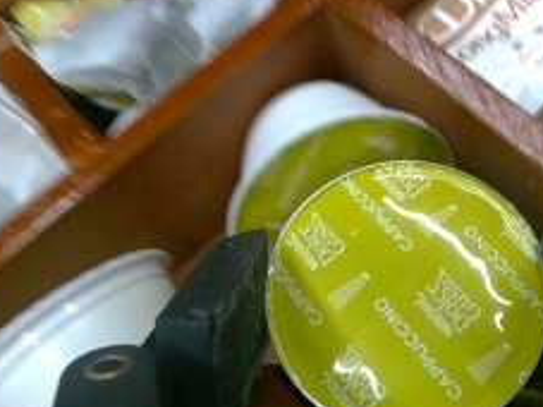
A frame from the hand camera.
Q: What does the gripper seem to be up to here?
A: It seems to be picking up or putting down a coffee pod in a divided wooden box.
Q: Distance from camera to the point at column 336, row 333: does it exceed 13 centimeters? True or false?
A: False.
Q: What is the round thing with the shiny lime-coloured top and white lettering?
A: A Nescafé Dolce Gusto cappuccino capsule
Q: Where along the depth axis is the green-lidded capsule at column 405, row 300, counting from the camera (cm)? Use a full sentence.
A: Looking through the camera, the green-lidded capsule at column 405, row 300 is about 8.8 centimeters away.
Q: Judging from the image, how far is the point at column 72, row 120 from the point at column 3, row 295 (cm)? Use a full sentence.
A: A string stretched from the point at column 72, row 120 to the point at column 3, row 295 would measure 4.0 centimeters.
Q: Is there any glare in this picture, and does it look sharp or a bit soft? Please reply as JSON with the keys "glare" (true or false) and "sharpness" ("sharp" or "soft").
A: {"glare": true, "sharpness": "soft"}
Q: What distance separates the point at column 360, row 123 from the camera (cm)? Use a full sentence.
A: From the lens, the point at column 360, row 123 is about 10.3 centimeters away.
